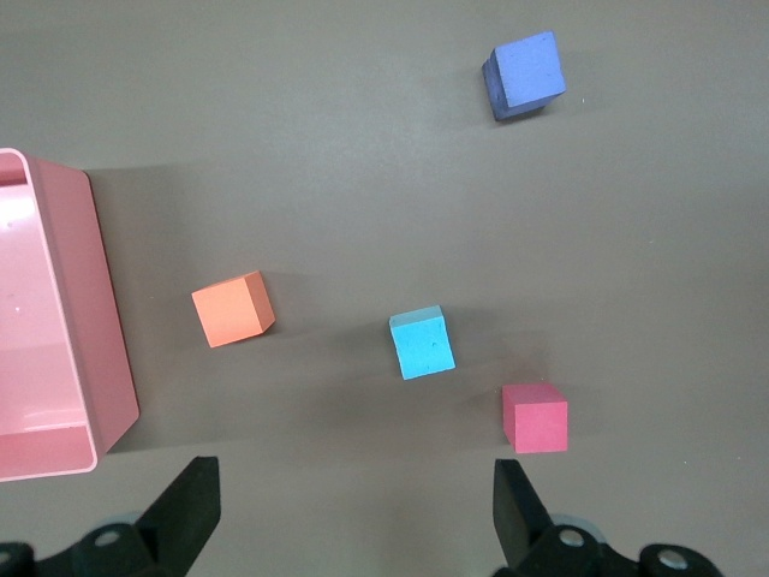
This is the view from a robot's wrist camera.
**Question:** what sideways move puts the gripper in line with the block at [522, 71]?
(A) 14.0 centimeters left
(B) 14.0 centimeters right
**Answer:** B

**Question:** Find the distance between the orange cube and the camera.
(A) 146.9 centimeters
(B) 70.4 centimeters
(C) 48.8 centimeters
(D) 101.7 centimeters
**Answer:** C

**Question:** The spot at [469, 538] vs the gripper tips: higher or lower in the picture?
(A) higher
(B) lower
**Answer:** B

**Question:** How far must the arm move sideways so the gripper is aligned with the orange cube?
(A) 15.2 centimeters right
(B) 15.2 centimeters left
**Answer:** B

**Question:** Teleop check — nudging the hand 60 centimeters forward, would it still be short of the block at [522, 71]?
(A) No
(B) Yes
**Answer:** A

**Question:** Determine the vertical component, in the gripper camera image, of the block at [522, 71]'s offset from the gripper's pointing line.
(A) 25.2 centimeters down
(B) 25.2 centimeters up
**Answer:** B

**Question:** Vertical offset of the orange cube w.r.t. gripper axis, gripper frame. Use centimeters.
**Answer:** 2.0 centimeters up.

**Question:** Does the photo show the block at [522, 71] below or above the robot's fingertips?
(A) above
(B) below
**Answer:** A

